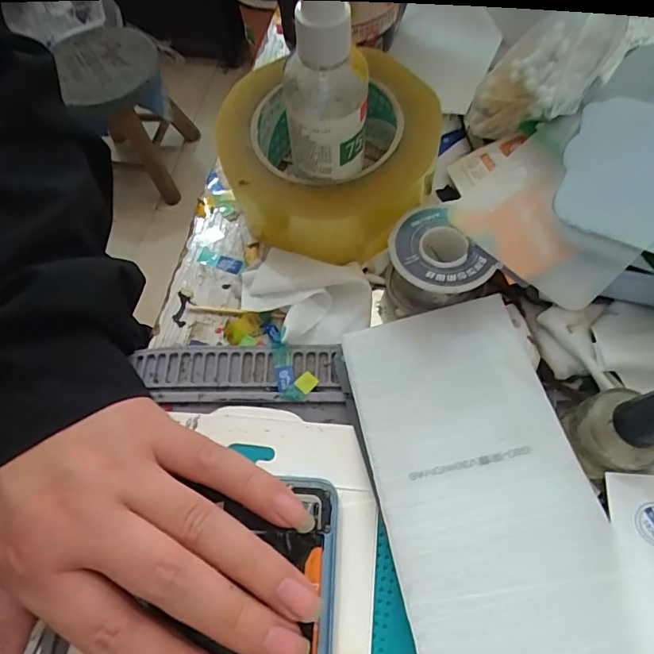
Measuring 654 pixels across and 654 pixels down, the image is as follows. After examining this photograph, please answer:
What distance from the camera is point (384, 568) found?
0.653 ft

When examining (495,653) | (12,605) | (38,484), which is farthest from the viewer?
(12,605)

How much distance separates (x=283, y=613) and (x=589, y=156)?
9.02 inches

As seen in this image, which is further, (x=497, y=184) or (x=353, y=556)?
(x=497, y=184)

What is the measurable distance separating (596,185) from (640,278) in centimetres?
4.9

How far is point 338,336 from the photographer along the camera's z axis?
248 mm

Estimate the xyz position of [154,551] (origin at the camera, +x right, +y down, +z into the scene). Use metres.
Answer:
(-0.063, 0.082, 0.173)

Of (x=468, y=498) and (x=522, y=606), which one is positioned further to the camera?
(x=468, y=498)

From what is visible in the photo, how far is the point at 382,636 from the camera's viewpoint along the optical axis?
0.621 ft

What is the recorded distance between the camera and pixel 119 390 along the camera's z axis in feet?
0.74

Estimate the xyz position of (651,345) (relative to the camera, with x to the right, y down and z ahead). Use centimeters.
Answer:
(14.8, 0.8, 21.7)

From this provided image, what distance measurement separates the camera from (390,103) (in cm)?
26.2

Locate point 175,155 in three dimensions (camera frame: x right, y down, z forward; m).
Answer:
(-0.414, -0.468, 1.296)

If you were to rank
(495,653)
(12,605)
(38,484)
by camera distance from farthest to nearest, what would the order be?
(12,605)
(38,484)
(495,653)

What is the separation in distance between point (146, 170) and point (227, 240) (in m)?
1.02

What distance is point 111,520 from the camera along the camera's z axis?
0.583 feet

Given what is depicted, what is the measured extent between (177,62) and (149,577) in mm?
1552

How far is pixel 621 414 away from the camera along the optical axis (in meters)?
0.18

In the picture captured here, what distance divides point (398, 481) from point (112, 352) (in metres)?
0.15

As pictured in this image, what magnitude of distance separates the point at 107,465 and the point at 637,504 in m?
0.21

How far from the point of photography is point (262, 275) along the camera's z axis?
263 mm

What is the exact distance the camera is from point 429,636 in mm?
172

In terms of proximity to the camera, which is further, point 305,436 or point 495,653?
point 305,436
